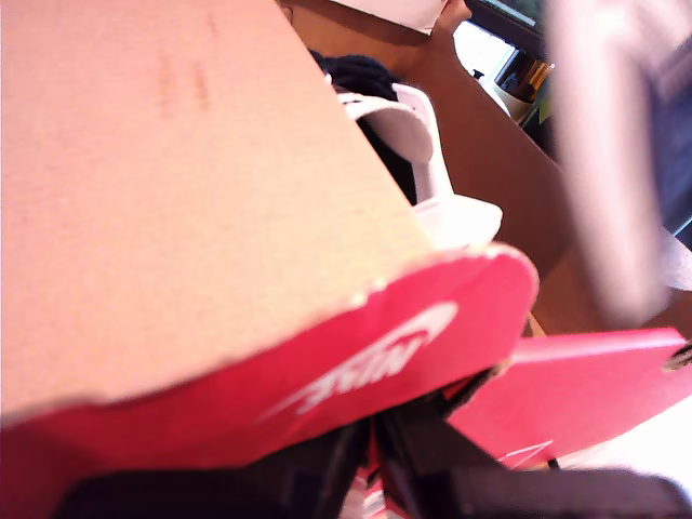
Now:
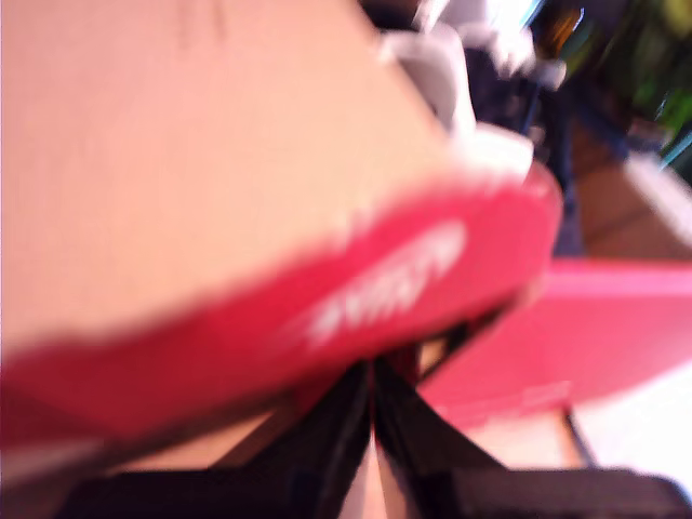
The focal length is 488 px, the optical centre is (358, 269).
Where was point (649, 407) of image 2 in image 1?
[638, 450]
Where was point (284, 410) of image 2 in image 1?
hidden
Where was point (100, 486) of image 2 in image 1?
on the gripper
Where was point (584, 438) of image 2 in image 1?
hidden
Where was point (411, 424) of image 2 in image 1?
on the gripper
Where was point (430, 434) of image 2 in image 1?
on the gripper
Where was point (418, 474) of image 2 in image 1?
on the gripper
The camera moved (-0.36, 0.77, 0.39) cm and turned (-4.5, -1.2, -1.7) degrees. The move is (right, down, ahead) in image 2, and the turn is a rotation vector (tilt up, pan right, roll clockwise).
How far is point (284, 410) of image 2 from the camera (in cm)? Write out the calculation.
Same point in image 1: hidden, so can't triangulate
Depth by eye ≈ 17.9 cm
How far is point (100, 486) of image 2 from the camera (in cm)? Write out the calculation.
Same point in image 1: it moves with the camera, so can't triangulate
Depth by eye ≈ 5.7 cm
